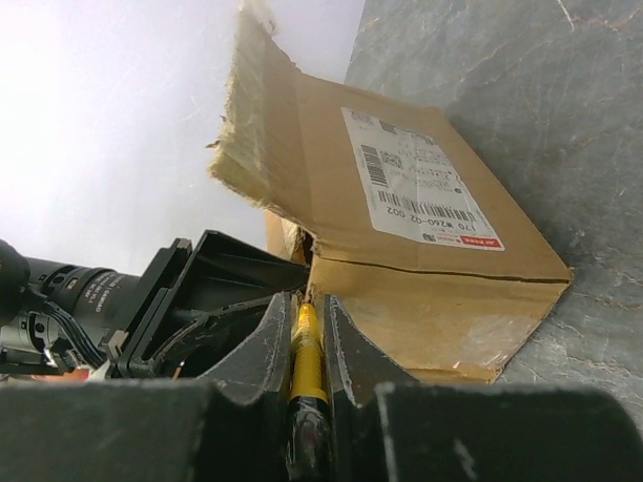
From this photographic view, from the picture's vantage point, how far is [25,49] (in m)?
0.557

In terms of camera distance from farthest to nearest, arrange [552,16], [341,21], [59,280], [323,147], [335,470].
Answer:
[341,21] > [552,16] > [59,280] > [323,147] > [335,470]

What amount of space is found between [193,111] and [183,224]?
18.9cm

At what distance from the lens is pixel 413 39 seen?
43.3cm

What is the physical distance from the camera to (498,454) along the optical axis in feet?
0.101

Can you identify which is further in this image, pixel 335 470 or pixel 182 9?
pixel 182 9

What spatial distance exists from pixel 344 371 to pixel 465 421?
1.95 inches

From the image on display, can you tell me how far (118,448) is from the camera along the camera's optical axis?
3.1 cm

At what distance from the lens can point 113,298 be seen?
231mm

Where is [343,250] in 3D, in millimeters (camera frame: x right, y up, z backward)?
(8, -4, -161)

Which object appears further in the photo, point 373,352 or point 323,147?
point 323,147

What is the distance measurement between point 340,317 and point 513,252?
0.398ft

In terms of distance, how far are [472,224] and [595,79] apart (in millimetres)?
115

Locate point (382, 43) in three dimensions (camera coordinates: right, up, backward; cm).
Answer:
(7.6, 24.3, -50.6)

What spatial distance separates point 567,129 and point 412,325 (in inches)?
5.98

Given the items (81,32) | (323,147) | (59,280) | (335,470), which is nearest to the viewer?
(335,470)

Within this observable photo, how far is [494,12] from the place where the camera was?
31.9cm

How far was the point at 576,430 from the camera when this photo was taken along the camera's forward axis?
3.2 centimetres

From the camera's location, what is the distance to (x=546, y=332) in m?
0.235

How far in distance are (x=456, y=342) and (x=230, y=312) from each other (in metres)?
0.125

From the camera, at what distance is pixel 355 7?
637 mm

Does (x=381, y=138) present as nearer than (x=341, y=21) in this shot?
Yes

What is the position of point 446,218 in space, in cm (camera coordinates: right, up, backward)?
(6.2, 1.1, -20.4)
